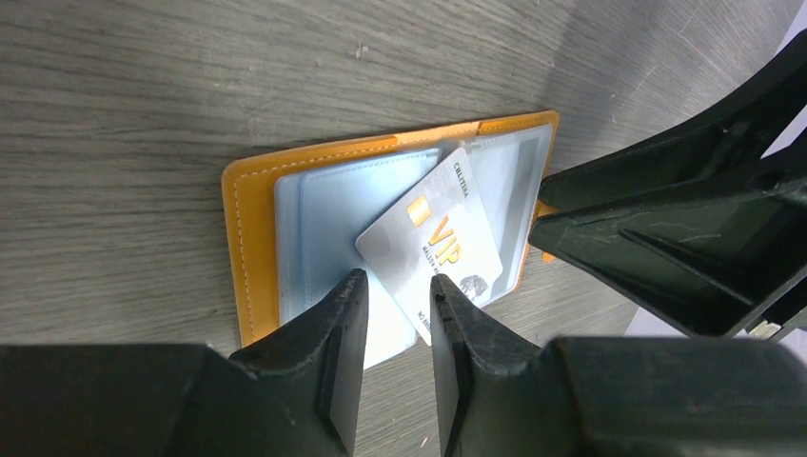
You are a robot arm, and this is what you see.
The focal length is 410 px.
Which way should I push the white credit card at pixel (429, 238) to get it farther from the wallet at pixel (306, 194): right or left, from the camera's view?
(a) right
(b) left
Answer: (a)
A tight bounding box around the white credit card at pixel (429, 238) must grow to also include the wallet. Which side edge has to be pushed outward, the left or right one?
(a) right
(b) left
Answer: (b)
